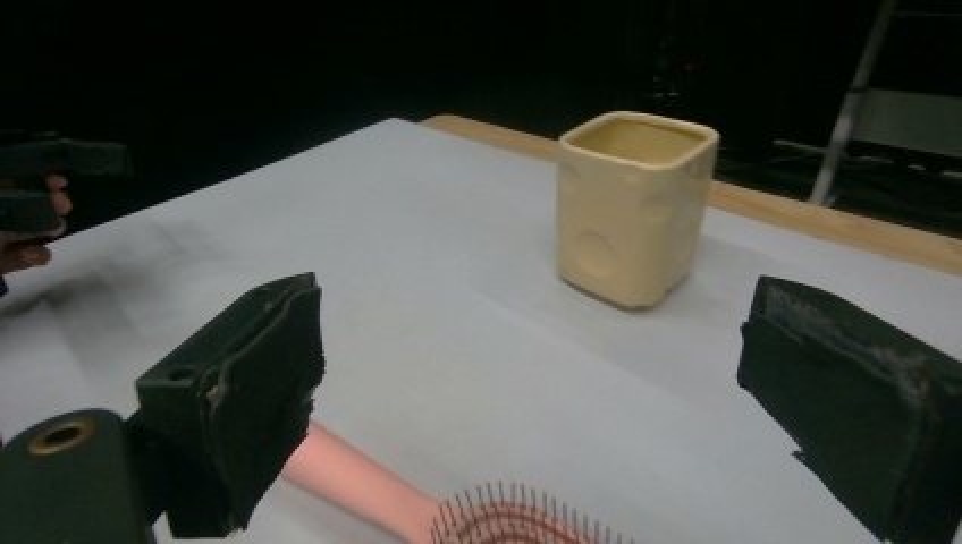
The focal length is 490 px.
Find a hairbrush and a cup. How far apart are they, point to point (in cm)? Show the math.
Hairbrush: at (507, 515), depth ≈ 21.5 cm
Cup: at (656, 166), depth ≈ 27.0 cm
Gap in the image plane ≈ 18.6 cm
Depth gap = 27.0 − 21.5 = 5.5 cm
Distance = √(gap in the image plane² + depth gap²) = √(18.6² + 5.5²) = 19.4 cm
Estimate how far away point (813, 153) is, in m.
1.713
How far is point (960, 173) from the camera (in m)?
1.674
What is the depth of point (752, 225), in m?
0.415
